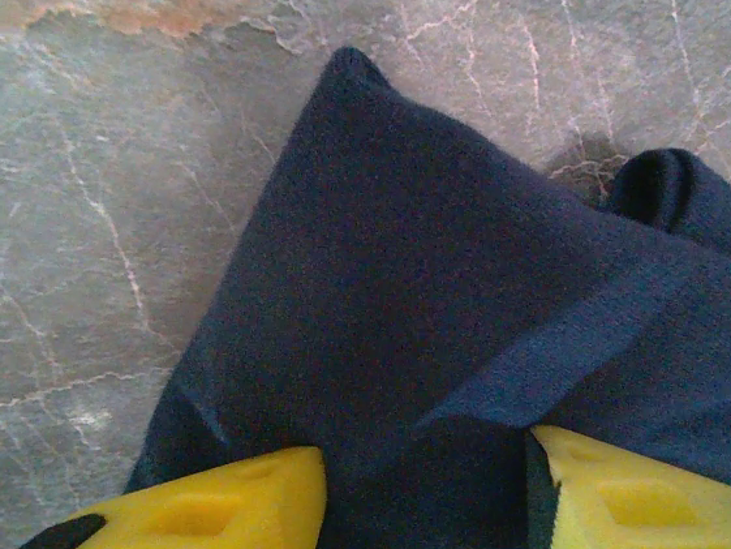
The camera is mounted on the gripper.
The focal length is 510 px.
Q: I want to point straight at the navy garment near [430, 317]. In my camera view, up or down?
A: up
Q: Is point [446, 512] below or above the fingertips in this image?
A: below
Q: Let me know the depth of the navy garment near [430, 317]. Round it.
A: 3 inches
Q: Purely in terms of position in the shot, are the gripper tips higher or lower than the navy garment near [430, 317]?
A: lower
